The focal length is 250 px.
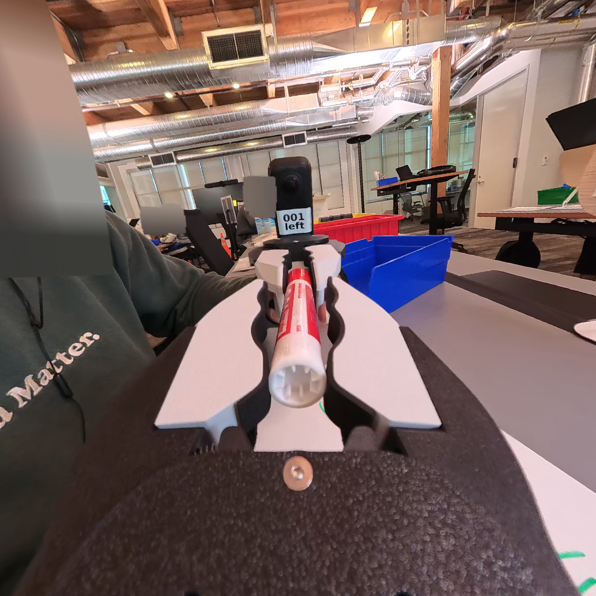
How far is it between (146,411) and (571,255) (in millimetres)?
4183

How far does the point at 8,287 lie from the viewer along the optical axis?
209 millimetres

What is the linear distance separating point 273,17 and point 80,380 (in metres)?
4.198

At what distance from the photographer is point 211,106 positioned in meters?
4.813

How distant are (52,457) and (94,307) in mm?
144

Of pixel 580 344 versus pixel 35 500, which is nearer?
pixel 35 500

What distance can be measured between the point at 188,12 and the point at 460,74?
3858 mm

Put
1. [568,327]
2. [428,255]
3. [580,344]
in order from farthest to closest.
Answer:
[428,255] → [568,327] → [580,344]

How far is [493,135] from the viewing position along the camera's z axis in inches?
175.43

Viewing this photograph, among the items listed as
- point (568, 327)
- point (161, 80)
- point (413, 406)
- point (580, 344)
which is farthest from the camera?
point (161, 80)

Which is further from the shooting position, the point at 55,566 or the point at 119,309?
the point at 119,309

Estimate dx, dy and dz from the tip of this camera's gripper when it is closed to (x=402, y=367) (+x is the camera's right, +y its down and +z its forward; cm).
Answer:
(3.3, 3.0, -6.7)

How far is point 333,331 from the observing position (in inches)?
4.02

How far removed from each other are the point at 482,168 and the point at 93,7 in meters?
6.186

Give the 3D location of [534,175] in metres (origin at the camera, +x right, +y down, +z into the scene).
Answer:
(3.779, -1.955, 3.992)

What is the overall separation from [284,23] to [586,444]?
4.794m

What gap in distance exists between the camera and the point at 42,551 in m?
0.043

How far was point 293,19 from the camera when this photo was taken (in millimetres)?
3253

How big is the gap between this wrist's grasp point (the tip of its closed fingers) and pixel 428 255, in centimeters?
43.2

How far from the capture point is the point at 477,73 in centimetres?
435.8

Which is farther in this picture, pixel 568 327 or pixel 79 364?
pixel 568 327

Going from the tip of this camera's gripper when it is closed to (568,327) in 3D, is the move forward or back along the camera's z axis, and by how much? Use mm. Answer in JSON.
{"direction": "forward", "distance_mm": 194}

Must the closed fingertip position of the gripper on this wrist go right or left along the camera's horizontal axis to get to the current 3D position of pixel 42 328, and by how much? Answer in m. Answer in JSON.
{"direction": "left", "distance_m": 0.224}

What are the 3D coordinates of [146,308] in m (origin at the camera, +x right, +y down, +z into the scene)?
(-0.248, 0.018, 0.409)

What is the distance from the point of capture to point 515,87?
394.4 centimetres

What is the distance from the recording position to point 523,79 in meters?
3.817

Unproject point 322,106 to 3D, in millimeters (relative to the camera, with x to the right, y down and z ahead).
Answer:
(492, -3777, 4919)
